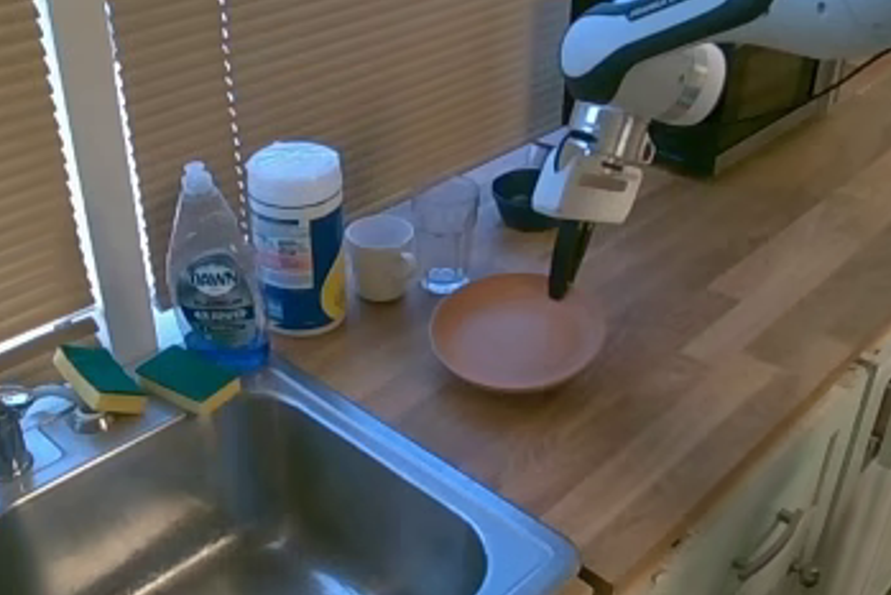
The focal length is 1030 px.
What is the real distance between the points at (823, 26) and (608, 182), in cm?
36.1
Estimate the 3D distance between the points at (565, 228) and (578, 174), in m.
0.080
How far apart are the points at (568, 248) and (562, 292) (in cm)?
5.3
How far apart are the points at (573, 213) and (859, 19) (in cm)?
37.5
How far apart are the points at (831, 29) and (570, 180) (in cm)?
31.7
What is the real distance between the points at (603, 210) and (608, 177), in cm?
3.9
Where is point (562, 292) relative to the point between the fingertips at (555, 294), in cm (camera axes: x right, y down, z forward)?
0.7, -0.3, -1.2
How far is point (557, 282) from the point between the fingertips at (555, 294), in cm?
2.0
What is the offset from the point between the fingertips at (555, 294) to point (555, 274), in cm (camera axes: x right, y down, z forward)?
-0.2, -2.4, -1.3
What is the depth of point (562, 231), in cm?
116.8
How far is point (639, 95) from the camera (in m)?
1.015
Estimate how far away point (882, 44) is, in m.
0.840
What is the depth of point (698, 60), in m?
1.019
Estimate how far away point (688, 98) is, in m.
1.029
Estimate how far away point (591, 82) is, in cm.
100.0
